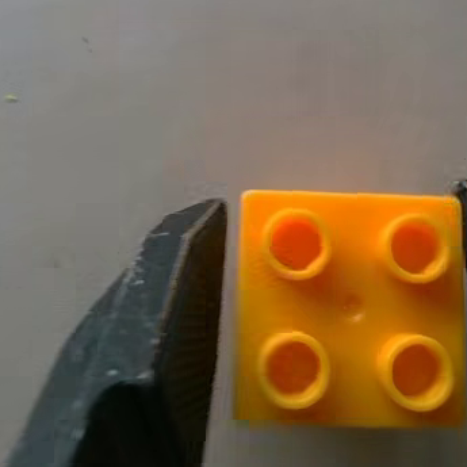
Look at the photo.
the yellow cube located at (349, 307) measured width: 3.6 centimeters
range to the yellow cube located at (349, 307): 8.5 centimeters
